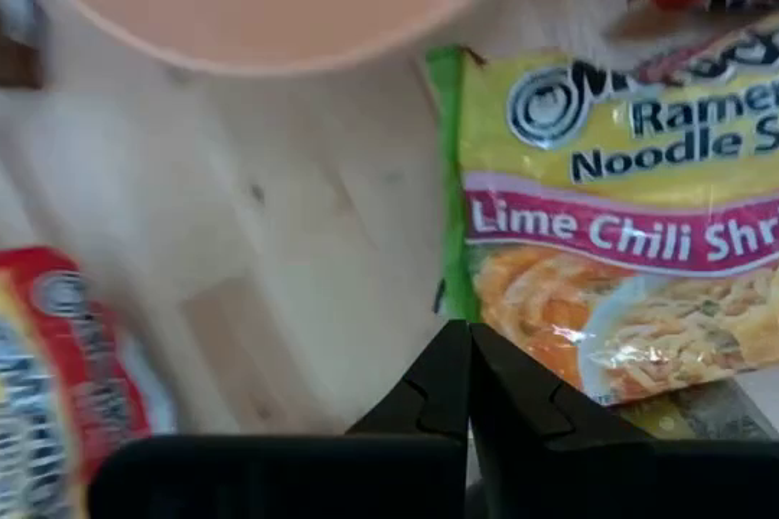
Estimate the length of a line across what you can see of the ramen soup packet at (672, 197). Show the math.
Real span ≈ 8.4 cm
Opposite edges: (657, 74), (695, 383)
Apparent span = √((695 − 657)² + (383 − 74)²) = 311 px
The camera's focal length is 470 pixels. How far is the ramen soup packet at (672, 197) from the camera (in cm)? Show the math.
Depth = focal length × real span ÷ apparent span = 470 × 8.4 ÷ 311 = 12.7 cm
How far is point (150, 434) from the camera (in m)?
0.18
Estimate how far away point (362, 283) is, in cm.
18.5
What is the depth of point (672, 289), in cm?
12.5
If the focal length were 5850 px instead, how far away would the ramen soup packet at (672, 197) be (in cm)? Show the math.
Depth = focal length × real span ÷ apparent span = 5850 × 8.4 ÷ 311 = 158.0 cm
